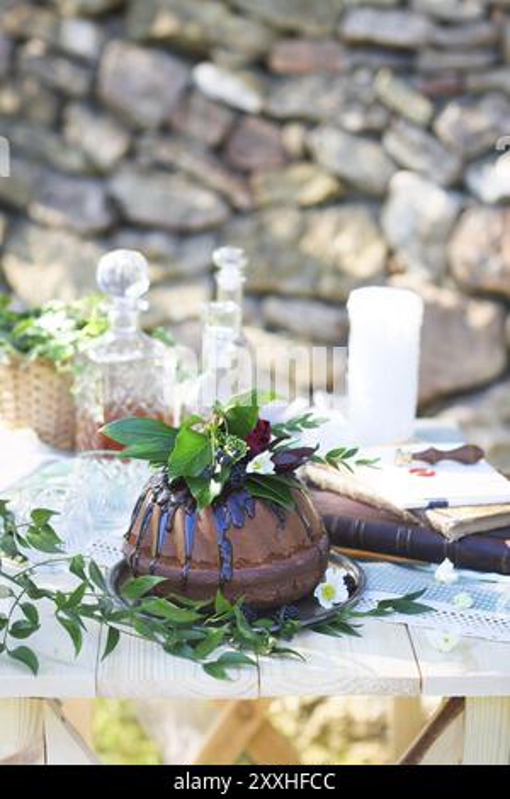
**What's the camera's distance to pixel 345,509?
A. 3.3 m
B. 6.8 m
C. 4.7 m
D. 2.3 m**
D

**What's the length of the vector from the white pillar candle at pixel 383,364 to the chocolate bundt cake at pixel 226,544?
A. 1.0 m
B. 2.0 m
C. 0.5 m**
C

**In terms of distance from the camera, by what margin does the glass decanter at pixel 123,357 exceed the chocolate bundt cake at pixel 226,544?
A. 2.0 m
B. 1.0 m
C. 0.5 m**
C

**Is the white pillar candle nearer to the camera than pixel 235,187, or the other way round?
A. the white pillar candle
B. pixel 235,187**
A

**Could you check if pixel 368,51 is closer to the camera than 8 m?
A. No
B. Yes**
B

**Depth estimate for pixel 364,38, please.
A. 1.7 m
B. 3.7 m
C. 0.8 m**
B

